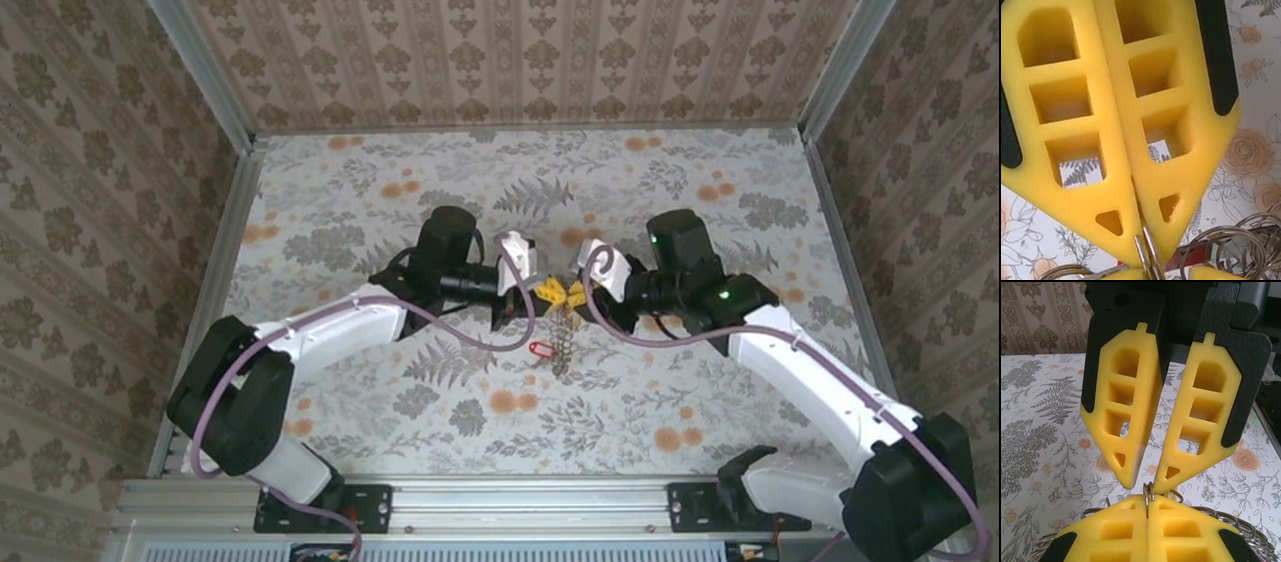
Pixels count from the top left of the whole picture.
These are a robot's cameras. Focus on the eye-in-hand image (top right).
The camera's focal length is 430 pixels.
Relative to the camera, the surface at column 1002, row 242 is deeper than the surface at column 1194, row 181 by 7.6 in.
From the viewpoint of this photo, the surface at column 1134, row 78 is 3.5 in away.
The surface at column 1104, row 32 appears at a camera distance of 3.2 in.
The z-distance from the camera to the surface at column 1087, row 145 is 3.6 in.
